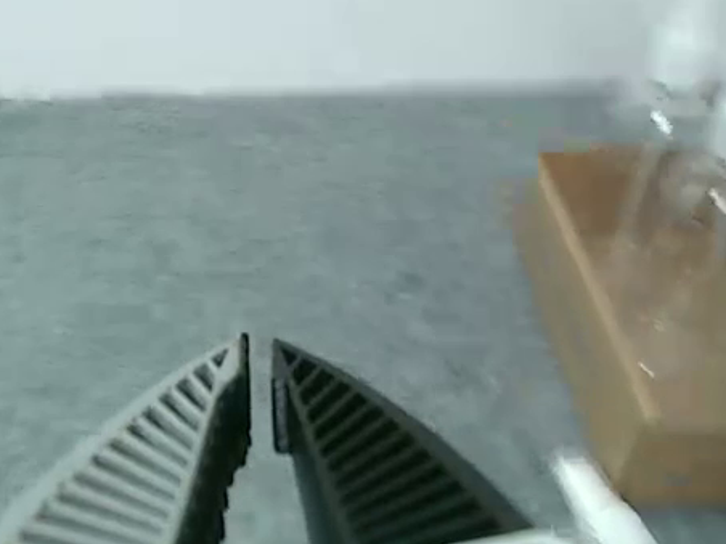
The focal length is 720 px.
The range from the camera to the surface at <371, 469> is 0.10 metres.
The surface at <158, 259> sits 0.37 metres from the camera.
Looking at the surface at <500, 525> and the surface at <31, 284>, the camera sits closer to the surface at <500, 525>.
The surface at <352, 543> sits 0.09 metres from the camera.
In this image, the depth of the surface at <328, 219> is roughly 0.40 metres.
